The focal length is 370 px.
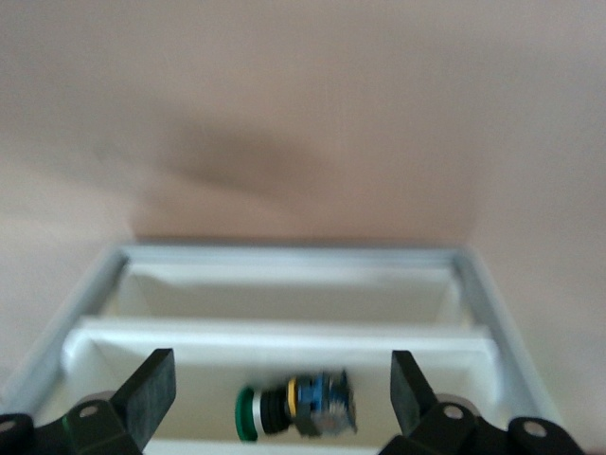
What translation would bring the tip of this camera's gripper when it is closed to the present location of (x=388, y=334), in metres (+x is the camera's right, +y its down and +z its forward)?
(0.061, 0.001, 0.060)

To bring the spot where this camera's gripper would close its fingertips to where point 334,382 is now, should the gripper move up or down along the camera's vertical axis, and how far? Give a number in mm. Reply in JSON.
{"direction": "down", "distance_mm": 37}

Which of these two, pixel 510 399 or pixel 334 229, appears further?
pixel 334 229

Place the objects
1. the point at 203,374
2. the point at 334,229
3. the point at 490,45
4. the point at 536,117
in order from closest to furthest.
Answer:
the point at 490,45 → the point at 536,117 → the point at 203,374 → the point at 334,229

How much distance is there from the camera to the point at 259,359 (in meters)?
0.236

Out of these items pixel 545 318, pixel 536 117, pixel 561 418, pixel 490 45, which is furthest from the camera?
pixel 561 418

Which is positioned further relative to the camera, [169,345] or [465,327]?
[465,327]

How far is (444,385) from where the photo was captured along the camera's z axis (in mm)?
239

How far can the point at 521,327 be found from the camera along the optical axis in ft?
1.106

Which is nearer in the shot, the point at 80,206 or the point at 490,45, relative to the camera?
the point at 490,45

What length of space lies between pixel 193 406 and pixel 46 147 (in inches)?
8.46

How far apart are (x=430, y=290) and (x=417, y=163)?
0.101m

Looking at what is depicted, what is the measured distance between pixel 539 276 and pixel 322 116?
0.723 ft

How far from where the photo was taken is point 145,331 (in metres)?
0.224

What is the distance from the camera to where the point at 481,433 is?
0.326ft

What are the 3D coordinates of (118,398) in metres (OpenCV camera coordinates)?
(-0.059, 0.053, 0.115)

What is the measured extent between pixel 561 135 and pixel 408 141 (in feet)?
0.301

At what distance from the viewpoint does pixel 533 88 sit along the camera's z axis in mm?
205

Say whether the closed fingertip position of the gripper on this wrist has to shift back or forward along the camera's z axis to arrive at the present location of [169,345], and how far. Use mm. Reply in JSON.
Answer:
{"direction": "forward", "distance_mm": 63}

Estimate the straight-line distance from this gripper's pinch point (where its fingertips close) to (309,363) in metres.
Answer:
0.077

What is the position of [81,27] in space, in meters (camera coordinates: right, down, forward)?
(-0.123, -0.112, 0.200)

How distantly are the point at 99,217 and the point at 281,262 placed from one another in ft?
0.484

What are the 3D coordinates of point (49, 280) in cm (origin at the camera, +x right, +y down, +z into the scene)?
(-23.8, 4.5, 33.8)

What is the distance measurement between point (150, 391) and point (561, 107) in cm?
25.4

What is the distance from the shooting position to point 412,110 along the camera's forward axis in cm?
21.8

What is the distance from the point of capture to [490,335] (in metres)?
0.224

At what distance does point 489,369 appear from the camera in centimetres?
21.5
